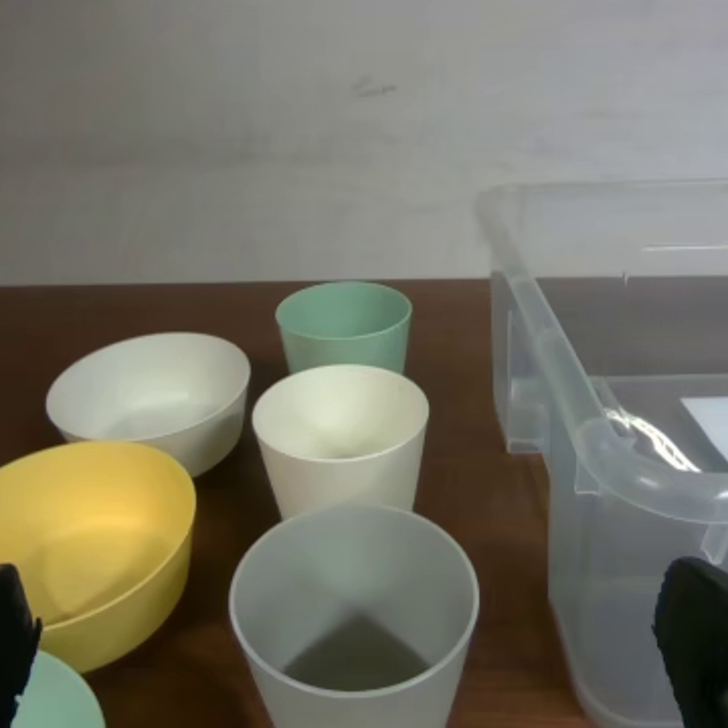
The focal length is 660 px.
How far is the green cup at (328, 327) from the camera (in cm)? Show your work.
Actual span ≈ 7.6 cm
Edge pixels: (280, 327), (409, 327)
Apparent span = 409 − 280 = 129 px
Depth = focal length × actual span ÷ apparent span = 660 × 7.6 ÷ 129 = 38.9 cm
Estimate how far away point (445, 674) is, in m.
0.19
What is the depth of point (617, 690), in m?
0.25
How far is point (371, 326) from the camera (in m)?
0.41
